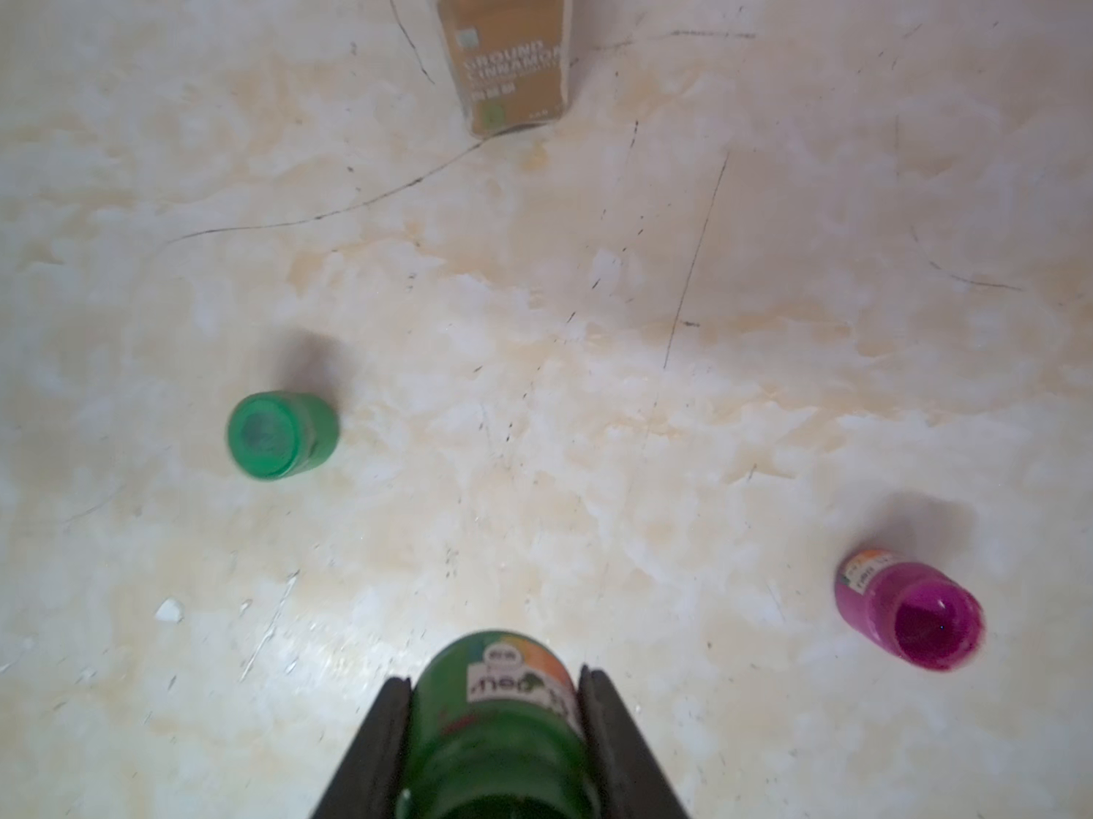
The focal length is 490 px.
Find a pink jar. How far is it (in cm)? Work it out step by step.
Location: (899, 601)
Opposite edges: (887, 650), (930, 567)
Apparent span = sqrt((930 - 887)^2 + (650 - 567)^2) = 93 px
Real span: about 3.1 cm
Depth = focal length * real span / apparent span = 490 * 3.1 / 93 = 16.3 cm
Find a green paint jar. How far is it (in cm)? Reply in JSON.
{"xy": [500, 799], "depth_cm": 6.3}
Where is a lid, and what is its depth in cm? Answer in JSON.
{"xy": [265, 431], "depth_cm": 19.4}
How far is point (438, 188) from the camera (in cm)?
21.8
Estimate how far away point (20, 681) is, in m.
0.252
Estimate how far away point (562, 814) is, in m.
0.064
